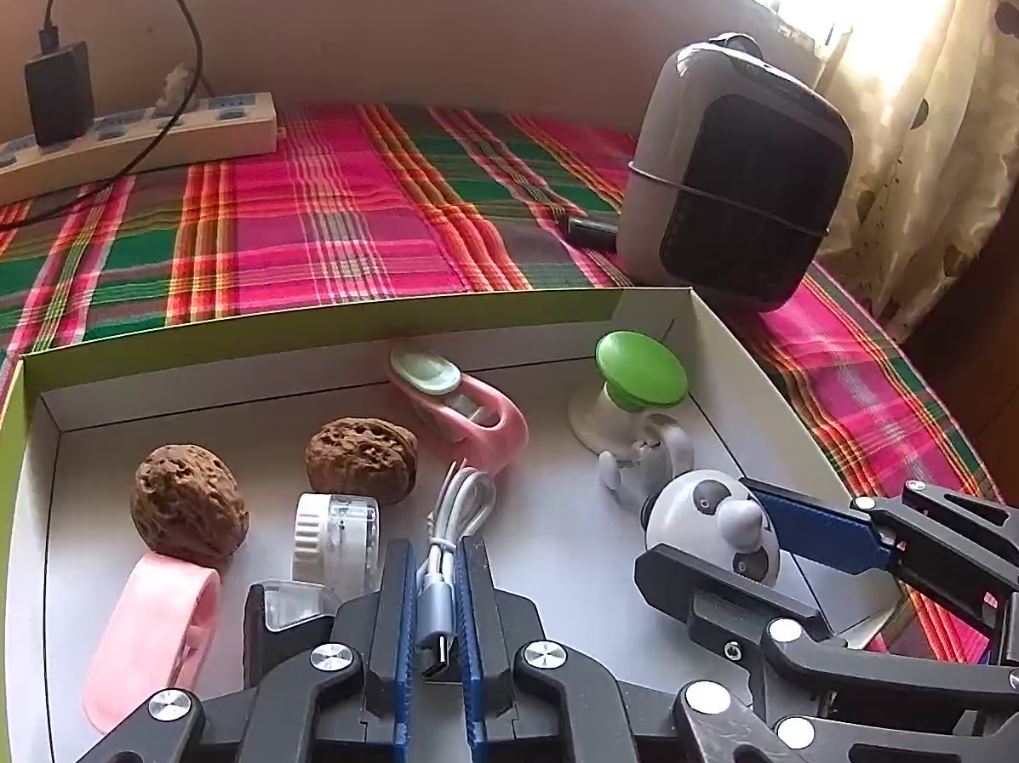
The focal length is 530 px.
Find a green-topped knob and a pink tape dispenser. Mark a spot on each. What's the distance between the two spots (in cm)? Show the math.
Green-topped knob: at (643, 377), depth ≈ 15.6 cm
Pink tape dispenser: at (472, 415), depth ≈ 15.1 cm
Gap across the image ≈ 5.6 cm
Depth gap = 15.6 - 15.1 = 0.5 cm
Straight-line distance = √(gap across the image² + depth gap²) = √(5.6² + 0.5²) = 5.6 cm
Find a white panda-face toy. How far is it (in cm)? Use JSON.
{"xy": [709, 515], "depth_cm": 13.3}
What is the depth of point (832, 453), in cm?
19.7
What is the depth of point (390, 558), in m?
0.11
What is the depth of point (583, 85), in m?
0.43
